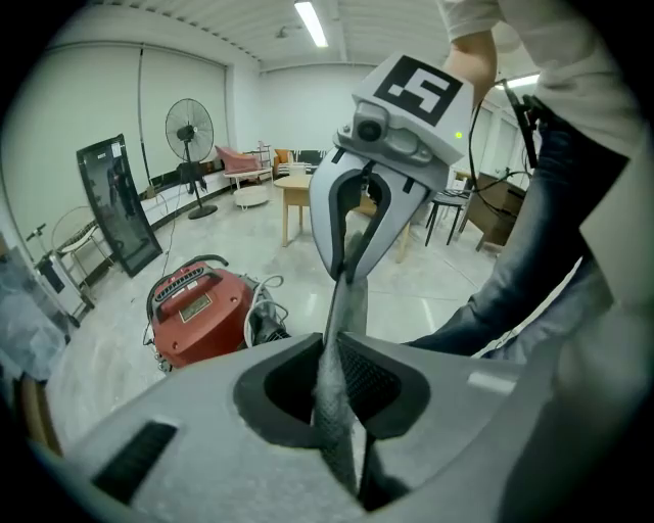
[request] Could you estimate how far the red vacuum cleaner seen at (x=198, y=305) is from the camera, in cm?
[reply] 21.4 cm.
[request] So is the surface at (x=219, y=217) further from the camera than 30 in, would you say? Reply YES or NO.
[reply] YES.
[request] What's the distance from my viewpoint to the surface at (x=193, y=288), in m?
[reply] 0.232 m.
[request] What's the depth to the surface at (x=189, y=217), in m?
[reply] 1.581 m.
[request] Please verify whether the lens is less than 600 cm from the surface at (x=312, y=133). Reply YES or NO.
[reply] YES.
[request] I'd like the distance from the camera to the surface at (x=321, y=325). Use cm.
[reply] 67.2 cm.
